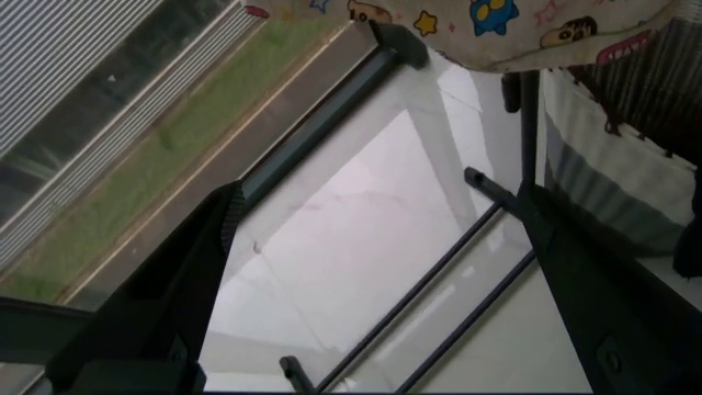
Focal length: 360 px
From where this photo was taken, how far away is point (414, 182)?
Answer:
I'd say 104.6 cm.
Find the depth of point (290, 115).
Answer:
It's 120.8 cm away.
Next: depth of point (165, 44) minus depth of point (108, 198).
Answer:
-14.2 cm, approximately.
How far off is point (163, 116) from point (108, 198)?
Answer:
That's roughly 29.6 cm.
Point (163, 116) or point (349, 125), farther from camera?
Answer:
The farther one is point (349, 125).
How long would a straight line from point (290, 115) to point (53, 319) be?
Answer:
I get 93.5 cm.
